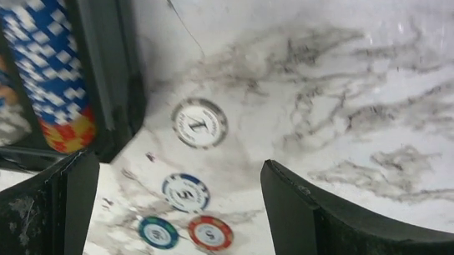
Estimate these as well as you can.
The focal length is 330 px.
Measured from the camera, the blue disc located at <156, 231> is 31 centimeters away.
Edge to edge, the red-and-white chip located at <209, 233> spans 4 centimeters.
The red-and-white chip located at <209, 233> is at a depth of 29 centimeters.
